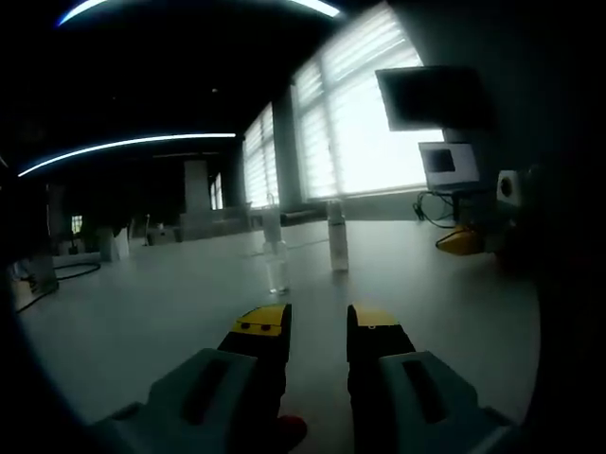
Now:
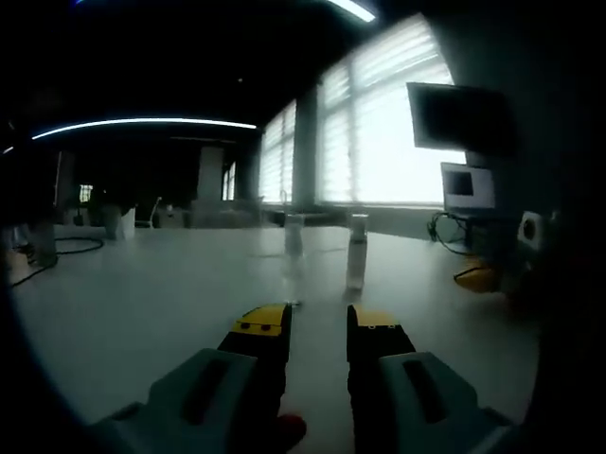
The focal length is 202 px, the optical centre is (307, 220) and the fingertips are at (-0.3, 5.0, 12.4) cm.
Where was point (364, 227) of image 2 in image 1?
[340, 209]
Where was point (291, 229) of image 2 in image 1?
[266, 219]
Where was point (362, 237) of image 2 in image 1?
[340, 220]
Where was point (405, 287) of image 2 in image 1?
[393, 268]
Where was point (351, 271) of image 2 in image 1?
[335, 254]
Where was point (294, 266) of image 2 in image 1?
[275, 254]
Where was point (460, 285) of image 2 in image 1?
[444, 250]
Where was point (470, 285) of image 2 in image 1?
[455, 249]
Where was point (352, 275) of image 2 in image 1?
[336, 257]
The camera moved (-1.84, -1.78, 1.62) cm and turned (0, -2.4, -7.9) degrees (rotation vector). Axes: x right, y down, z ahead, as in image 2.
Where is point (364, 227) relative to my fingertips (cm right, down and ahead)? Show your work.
Match in image 1: (340, 209)
Lens distortion: too large to triangulate
Estimated depth ≈ 30.9 cm
Right of the camera ≈ 8.9 cm
Down from the camera ≈ 1.2 cm
Offset = (right, down, depth) - fingertips = (8.9, 1.2, 30.9) - (-0.3, 5.0, 12.4) = (9.2, -3.8, 18.5) cm
Between the fingers? no
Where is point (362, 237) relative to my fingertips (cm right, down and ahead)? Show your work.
Match in image 1: (340, 220)
Lens distortion: small
Without the rotation = (340, 220) rotated by (0, 2.4, 7.9) degrees = (348, 225)
Disparity in x = 348 - 362 = -14 px
Pixels from centre = 348 - 307 = 41 px
Depth = (focal length * move right - pixels from centre * move ahead) / disparity = (202 * (-1.84) - 41 * 1.62) / (-14) = (-371.68 - 66.42) / (-14) = -438.1 / (-14) = 31.3 cm
Right of the camera ≈ 8.7 cm
Down from the camera ≈ 2.9 cm
Offset = (right, down, depth) - fingertips = (8.7, 2.9, 31.3) - (-0.3, 5.0, 12.4) = (9.0, -2.1, 18.9) cm
Between the fingers? no
